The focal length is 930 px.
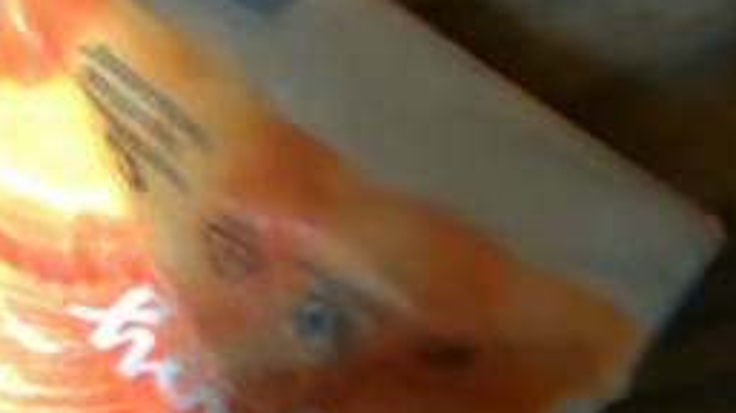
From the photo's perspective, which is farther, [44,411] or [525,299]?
[44,411]

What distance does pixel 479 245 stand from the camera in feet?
0.226

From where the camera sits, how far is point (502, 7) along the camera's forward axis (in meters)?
0.080

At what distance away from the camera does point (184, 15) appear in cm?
7.3

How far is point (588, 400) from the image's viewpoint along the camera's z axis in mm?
69

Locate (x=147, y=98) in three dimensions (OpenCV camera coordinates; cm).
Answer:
(-1.7, -0.8, 7.2)

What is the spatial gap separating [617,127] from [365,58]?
2.2 centimetres

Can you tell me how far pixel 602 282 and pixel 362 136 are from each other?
0.069ft

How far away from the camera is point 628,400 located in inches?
3.49

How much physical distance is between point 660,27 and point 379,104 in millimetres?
24

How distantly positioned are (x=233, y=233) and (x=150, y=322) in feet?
0.041

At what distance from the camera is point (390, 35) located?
0.260 feet

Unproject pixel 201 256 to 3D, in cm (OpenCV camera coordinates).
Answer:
(-1.3, 0.4, 7.3)

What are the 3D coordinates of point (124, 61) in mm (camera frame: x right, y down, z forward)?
(-19, -11, 72)

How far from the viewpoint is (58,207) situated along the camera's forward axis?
0.257ft

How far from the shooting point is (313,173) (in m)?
0.070

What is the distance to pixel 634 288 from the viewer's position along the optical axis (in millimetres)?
71

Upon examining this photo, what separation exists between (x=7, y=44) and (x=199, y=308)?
27 mm
